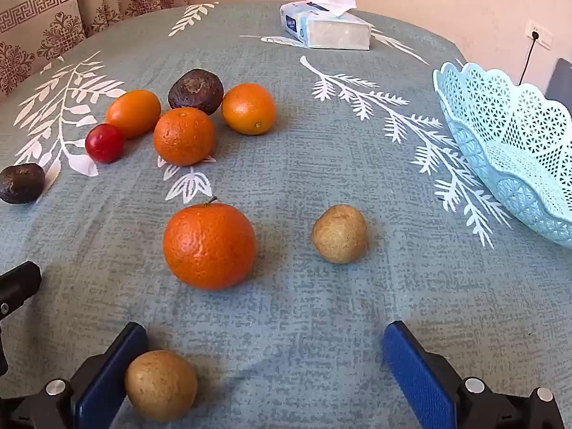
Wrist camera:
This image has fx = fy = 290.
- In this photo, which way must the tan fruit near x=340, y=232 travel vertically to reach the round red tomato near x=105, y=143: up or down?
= up
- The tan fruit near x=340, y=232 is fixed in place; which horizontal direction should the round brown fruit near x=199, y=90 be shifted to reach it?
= right
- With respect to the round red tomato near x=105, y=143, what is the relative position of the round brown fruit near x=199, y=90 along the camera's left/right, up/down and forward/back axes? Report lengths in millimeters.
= right 65, up 36, forward 5
